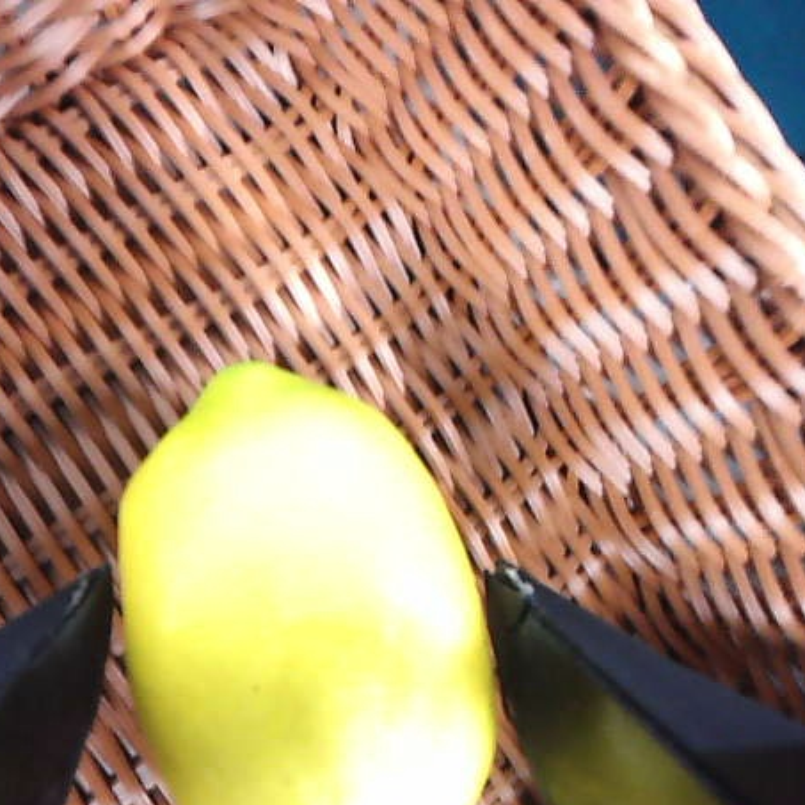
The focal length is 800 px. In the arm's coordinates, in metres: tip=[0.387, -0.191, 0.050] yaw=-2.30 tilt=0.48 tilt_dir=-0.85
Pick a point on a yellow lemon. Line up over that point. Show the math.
Yellow lemon: at (301, 695)
Where the gripper would land: (302, 590)
Gap right in the picture ≈ -0.003 m
Gap up in the picture ≈ -0.012 m
Picture right, in the arm's axes = (cos(yaw), sin(yaw)) = (cos(-2.30), sin(-2.30)) = (-0.666, -0.746)
Picture up, in the arm's axes = (-sin(yaw), cos(yaw)) = (0.746, -0.666)
Move = gap right · picture right + gap up · picture up = -0.003 · (-0.666, -0.746) + (-0.012) · (0.746, -0.666) = (-0.007, 0.010) m
Target = tip + move = (0.387, -0.191) + (-0.007, 0.010) = (0.380, -0.181) m
Distance to move = √((-0.007)² + 0.010²) = 0.012 m
Already lined up (within 0.02 m)? 0.012 < 0.02, so yes
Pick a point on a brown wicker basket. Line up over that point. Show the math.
Brown wicker basket: at (521, 267)
Where the gripper would land: (302, 590)
Gap right in the picture ≈ 0.042 m
Gap up in the picture ≈ 0.059 m
Picture right, in the arm's axes = (cos(yaw), sin(yaw)) = (cos(-2.30), sin(-2.30)) = (-0.666, -0.746)
Picture up, in the arm's axes = (-sin(yaw), cos(yaw)) = (0.746, -0.666)
Move = gap right · picture right + gap up · picture up = 0.042 · (-0.666, -0.746) + 0.059 · (0.746, -0.666) = (0.016, -0.071) m
Target = tip + move = (0.387, -0.191) + (0.016, -0.071) = (0.403, -0.262) m
Distance to move = √(0.016² + (-0.071)²) = 0.073 m
Already lined up (within 0.02 m)? 0.073 ≥ 0.02, so no
